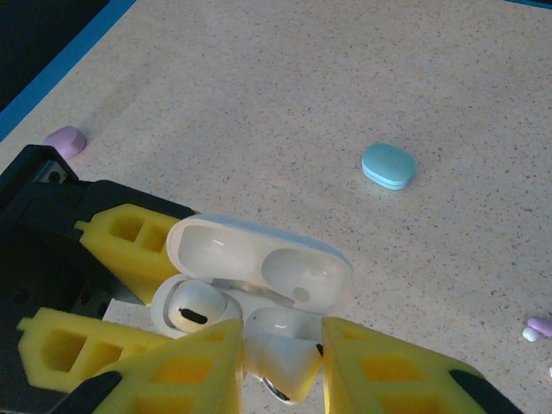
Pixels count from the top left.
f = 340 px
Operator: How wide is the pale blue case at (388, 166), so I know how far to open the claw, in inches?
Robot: around 2.3 inches
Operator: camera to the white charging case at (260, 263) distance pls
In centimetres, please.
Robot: around 10.2 centimetres
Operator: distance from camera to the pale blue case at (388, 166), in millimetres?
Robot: around 365 millimetres
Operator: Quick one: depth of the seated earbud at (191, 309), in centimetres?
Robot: around 9.9 centimetres
